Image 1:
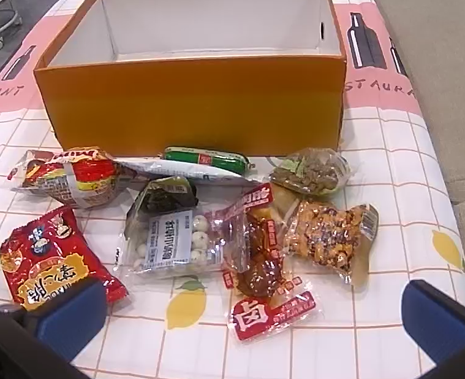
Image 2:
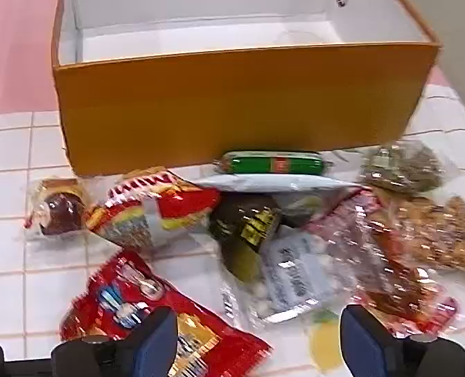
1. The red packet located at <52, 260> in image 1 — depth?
35.8 centimetres
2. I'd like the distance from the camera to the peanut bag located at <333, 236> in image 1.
35.7 centimetres
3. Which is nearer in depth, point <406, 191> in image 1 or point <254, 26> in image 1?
point <406, 191> in image 1
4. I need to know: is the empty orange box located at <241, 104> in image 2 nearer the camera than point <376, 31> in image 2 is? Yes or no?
yes
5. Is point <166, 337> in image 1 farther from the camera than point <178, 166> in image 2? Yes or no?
no
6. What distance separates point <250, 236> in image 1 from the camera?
36.3 centimetres
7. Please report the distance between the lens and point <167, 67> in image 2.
33.6 centimetres
